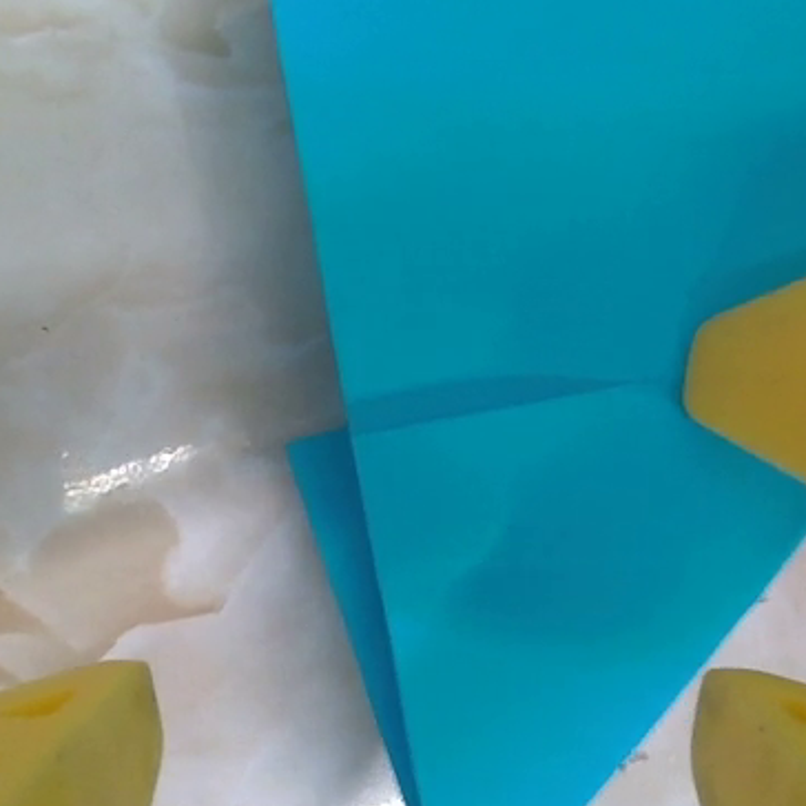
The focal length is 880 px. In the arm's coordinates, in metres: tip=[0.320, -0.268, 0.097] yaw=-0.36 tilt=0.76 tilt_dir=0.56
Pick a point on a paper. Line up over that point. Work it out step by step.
Paper: at (614, 162)
Spot straight below the gripper: (206, 616)
Gap right in the image ≈ 0.038 m
Gap up in the image ≈ 0.073 m
Image right, in the arm's axes = (cos(yaw), sin(yaw)) = (cos(-0.36), sin(-0.36)) = (0.936, -0.352)
Image up, in the arm's axes = (-sin(yaw), cos(yaw)) = (0.352, 0.936)
Move = gap right × image right + gap up × image up = 0.038 × (0.936, -0.352) + 0.073 × (0.352, 0.936) = (0.061, 0.055) m
New position = tip + move = (0.320, -0.268) + (0.061, 0.055) = (0.381, -0.213) m
Distance to move = √(0.061² + 0.055²) = 0.082 m
Lined up before moving (within 0.02 m)? 0.082 ≥ 0.02, so no
